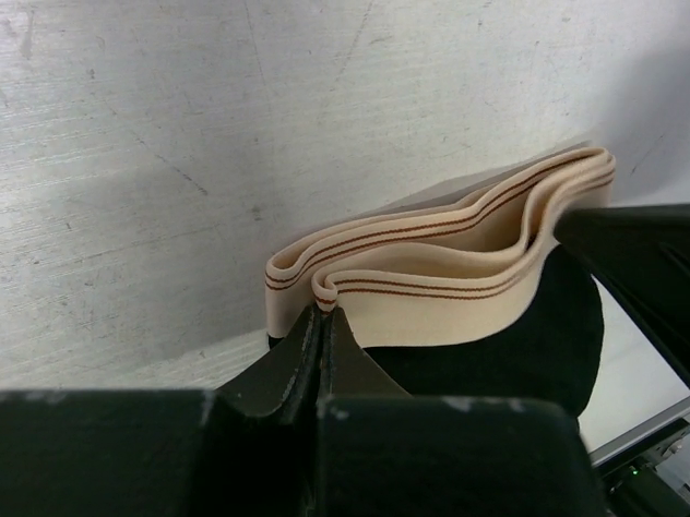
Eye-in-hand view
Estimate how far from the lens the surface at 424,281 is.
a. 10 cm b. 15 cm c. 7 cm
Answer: b
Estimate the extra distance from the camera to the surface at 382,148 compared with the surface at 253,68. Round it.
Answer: 3 cm
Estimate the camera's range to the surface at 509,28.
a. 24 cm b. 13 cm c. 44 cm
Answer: b
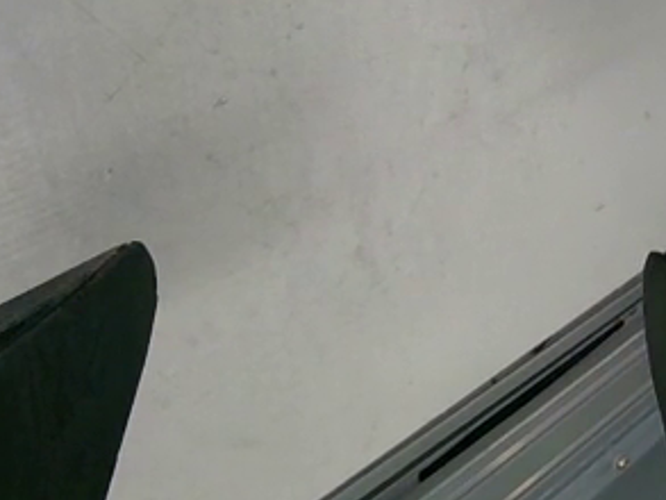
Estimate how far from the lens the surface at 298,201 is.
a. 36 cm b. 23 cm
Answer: a
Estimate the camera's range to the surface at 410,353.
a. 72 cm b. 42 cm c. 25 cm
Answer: b
